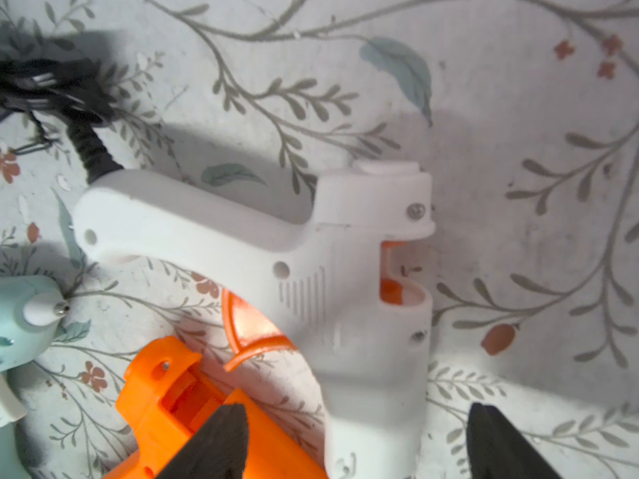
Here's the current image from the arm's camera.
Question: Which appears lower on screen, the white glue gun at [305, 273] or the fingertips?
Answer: In the photo, the fingertips appear lower than the white glue gun at [305, 273].

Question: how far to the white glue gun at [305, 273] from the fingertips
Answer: 1.6 inches away.

